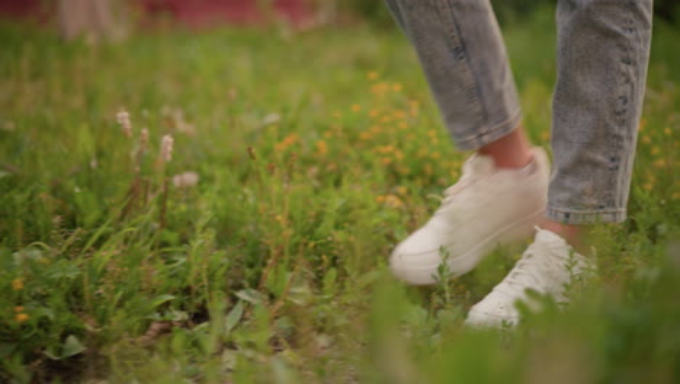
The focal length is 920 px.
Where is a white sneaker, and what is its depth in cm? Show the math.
Location: (475, 218)
Endpoints: (397, 275), (548, 165)
Apparent size = sqrt((548 - 397)^2 + (275 - 165)^2) = 187 px
Real size: about 27.4 cm
Distance = focal length * real size / apparent size = 920 * 27.4 / 187 = 134.8 cm
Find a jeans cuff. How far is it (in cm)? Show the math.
Location: (586, 216)
Endpoints: (547, 214), (625, 216)
Apparent size = sqrt((625 - 547)^2 + (216 - 214)^2) = 78 px
Real size: about 10.5 cm
Distance = focal length * real size / apparent size = 920 * 10.5 / 78 = 123.8 cm
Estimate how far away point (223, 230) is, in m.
1.45
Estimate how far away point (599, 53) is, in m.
1.19
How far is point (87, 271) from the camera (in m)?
1.24
